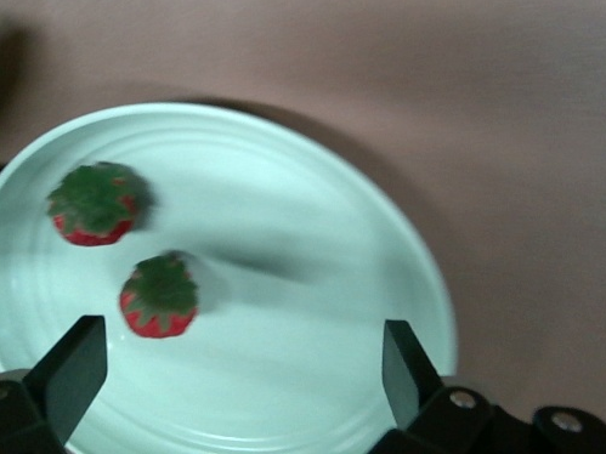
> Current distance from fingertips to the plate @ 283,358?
About 0.056 meters from the plate @ 283,358.
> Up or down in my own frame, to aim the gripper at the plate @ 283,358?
You'd move down.
